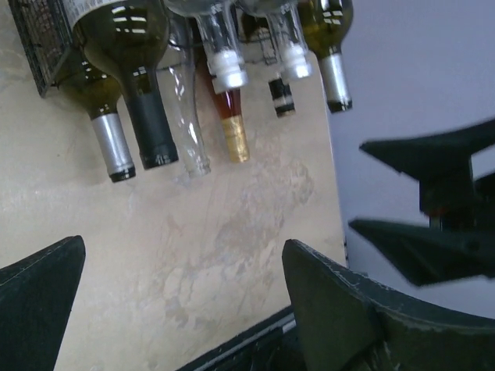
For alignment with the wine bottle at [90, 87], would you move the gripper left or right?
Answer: left
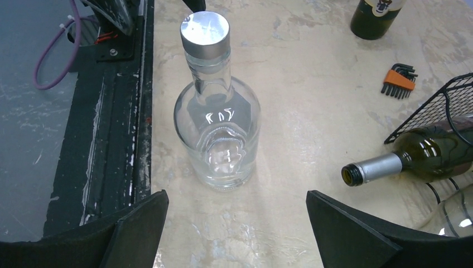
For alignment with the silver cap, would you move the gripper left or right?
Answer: left
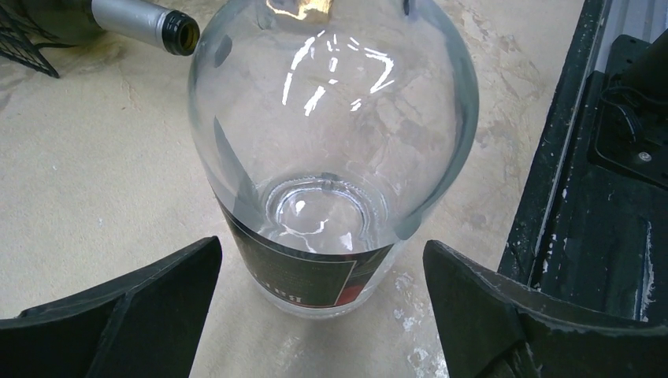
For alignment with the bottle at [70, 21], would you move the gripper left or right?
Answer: left
